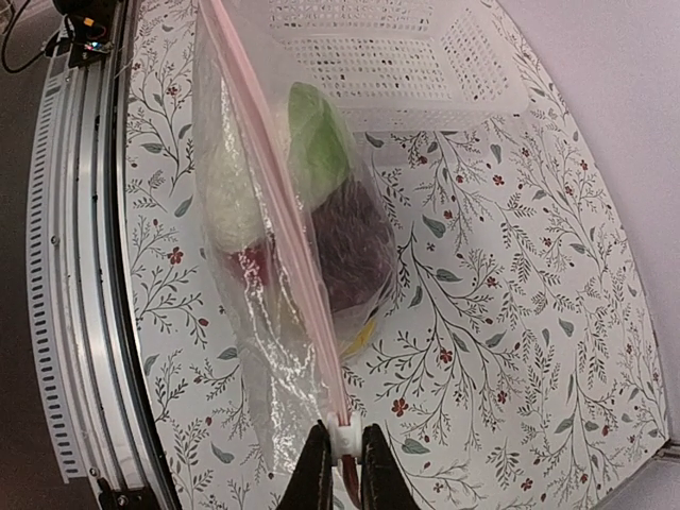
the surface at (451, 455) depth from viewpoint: 35 centimetres
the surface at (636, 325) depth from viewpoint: 42 centimetres
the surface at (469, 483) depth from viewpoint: 34 centimetres
